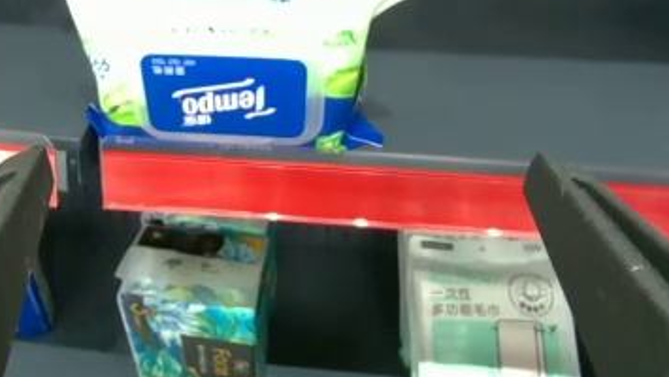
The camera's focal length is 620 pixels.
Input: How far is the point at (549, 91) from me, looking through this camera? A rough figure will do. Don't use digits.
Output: four hundred eighty-four millimetres
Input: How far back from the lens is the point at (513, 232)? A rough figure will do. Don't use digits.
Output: four hundred twelve millimetres
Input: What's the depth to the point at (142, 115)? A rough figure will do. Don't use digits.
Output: three hundred seventy millimetres
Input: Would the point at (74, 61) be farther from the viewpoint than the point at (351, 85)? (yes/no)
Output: yes
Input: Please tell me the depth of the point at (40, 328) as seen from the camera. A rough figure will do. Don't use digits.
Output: seven hundred six millimetres
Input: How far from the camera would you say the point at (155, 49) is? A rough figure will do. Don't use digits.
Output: three hundred forty-one millimetres
